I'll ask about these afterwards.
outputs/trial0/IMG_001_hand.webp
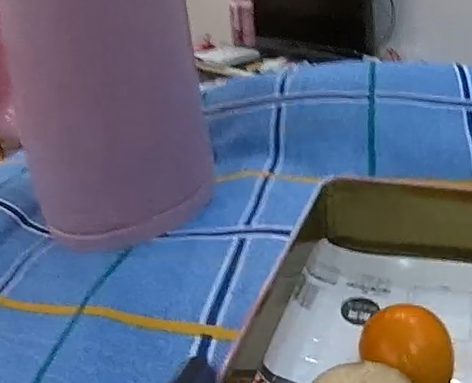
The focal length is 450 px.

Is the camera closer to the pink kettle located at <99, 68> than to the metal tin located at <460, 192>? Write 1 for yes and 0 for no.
0
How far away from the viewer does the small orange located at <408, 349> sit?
Approx. 5.6 inches
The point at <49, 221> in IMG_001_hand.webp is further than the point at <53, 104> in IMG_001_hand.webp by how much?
Approx. 1.9 inches
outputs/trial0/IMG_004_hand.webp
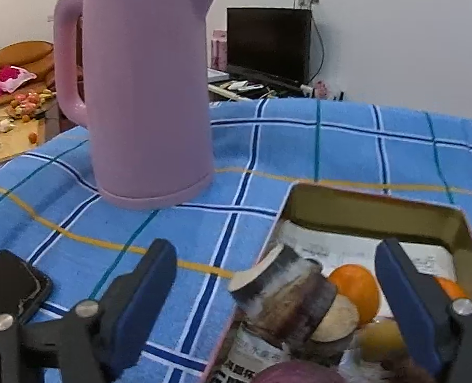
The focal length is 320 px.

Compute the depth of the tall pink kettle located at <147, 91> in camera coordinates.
Approx. 10.2 inches
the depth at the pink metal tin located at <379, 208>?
Approx. 9.6 inches
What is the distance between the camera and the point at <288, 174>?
Approx. 14.2 inches
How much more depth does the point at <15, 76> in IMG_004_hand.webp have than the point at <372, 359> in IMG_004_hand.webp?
Approx. 93.1 inches
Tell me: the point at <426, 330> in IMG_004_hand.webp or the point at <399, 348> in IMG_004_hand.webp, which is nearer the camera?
The point at <426, 330> in IMG_004_hand.webp
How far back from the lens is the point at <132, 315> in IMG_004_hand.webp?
Approx. 3.3 inches
